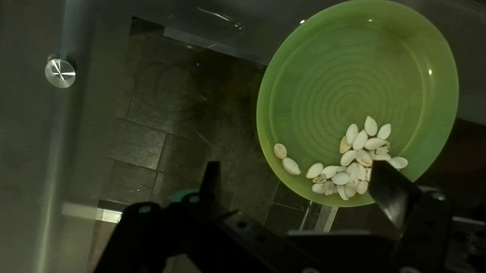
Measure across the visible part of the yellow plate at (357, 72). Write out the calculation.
Real size ≈ 18.6 cm
Opposite edges: (262, 151), (451, 52)
Apparent size = sqrt((451 - 262)^2 + (151 - 52)^2) = 213 px
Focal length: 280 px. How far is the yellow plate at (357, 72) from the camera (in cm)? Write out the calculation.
Distance = focal length * real size / apparent size = 280 * 18.6 / 213 = 24.5 cm
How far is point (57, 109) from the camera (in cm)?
25.4
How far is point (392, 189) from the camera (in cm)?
13.6
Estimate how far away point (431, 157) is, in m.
0.27
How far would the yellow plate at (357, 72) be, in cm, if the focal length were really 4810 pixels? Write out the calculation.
Distance = focal length * real size / apparent size = 4810 * 18.6 / 213 = 420.0 cm
